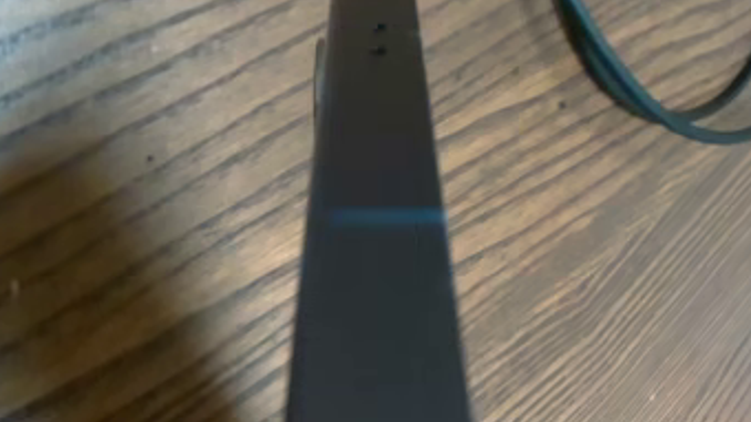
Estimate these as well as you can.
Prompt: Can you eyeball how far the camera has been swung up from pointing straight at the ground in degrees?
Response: 40°

